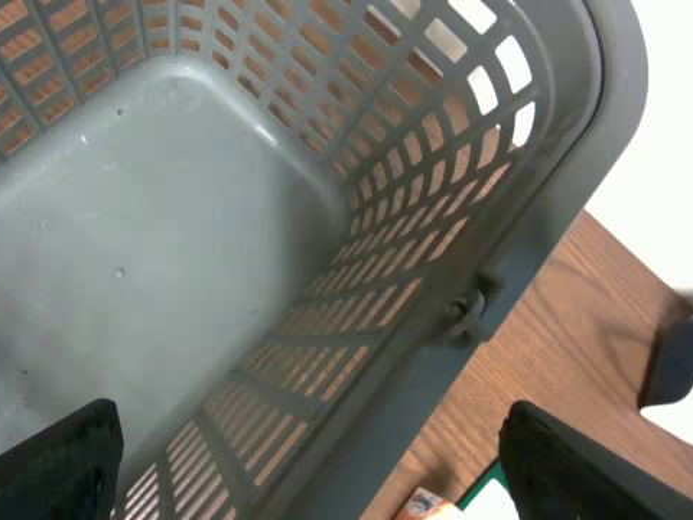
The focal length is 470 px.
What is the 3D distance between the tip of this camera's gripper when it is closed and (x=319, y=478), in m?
0.034

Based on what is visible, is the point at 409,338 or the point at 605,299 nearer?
the point at 409,338

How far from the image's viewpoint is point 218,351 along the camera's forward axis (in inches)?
14.11

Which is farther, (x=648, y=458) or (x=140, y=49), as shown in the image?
(x=648, y=458)

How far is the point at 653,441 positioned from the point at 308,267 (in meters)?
0.405

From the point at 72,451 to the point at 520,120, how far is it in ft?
0.770

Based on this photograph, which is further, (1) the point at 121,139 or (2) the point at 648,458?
(2) the point at 648,458

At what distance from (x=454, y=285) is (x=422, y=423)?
0.139ft

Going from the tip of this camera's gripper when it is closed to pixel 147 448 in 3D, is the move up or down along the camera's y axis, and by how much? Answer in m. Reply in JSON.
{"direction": "down", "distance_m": 0.100}

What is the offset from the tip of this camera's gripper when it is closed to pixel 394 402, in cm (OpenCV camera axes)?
(2.1, 0.4, 3.3)

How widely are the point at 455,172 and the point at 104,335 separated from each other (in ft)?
0.884

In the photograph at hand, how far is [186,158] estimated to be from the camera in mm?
384

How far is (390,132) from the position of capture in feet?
1.102

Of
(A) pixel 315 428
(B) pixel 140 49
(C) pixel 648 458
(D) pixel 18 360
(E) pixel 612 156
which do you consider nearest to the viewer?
(A) pixel 315 428

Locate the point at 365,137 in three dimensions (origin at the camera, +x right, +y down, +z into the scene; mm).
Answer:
(14, -93, 359)

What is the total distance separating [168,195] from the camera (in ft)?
1.218

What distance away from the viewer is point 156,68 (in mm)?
386

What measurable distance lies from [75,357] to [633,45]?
366mm

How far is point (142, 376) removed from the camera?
13.16 inches

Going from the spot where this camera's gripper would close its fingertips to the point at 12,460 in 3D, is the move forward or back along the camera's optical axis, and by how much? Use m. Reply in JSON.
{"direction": "back", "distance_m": 0.031}

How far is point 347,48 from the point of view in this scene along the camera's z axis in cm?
30.8

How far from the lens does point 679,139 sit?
434mm

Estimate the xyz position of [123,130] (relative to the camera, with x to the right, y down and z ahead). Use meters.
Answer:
(-0.183, -0.106, 0.369)

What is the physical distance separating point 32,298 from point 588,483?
360mm

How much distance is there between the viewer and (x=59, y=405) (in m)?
0.310

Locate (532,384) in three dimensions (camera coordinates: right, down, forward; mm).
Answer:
(181, 123, 474)

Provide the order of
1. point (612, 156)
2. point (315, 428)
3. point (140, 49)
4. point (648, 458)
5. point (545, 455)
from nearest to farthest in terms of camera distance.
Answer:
point (545, 455) → point (315, 428) → point (612, 156) → point (140, 49) → point (648, 458)
